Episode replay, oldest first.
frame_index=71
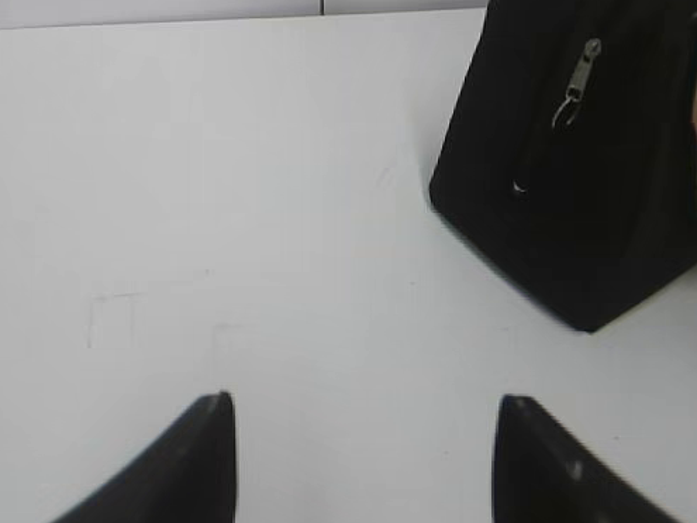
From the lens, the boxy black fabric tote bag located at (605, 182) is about 35.9 centimetres away.
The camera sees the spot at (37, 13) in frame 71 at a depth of 65.6 centimetres.
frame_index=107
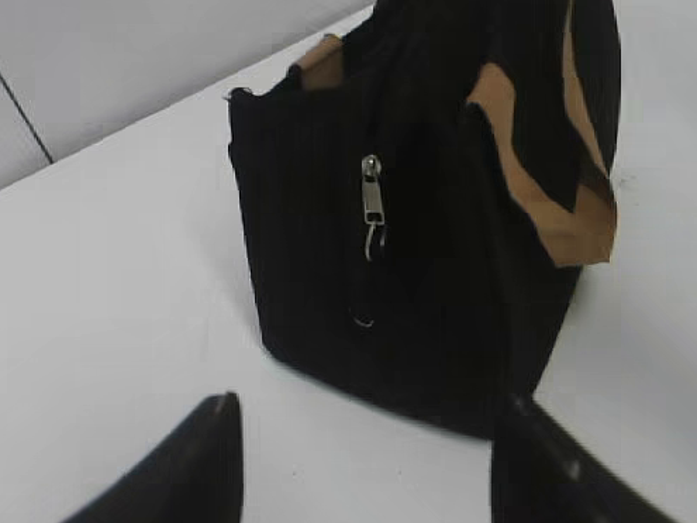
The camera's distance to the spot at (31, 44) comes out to 52.7 centimetres.
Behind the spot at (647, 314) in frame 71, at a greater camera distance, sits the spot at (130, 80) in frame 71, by 18.4 centimetres.
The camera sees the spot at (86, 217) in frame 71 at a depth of 50.3 centimetres.
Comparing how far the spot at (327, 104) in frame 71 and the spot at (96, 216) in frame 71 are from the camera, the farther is the spot at (327, 104) in frame 71.
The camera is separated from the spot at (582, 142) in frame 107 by 30.8 centimetres.
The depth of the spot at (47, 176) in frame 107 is 57.3 centimetres.
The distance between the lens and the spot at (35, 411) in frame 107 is 42.8 centimetres.
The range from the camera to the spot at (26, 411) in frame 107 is 42.9 centimetres.
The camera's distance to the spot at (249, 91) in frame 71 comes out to 61.2 centimetres.
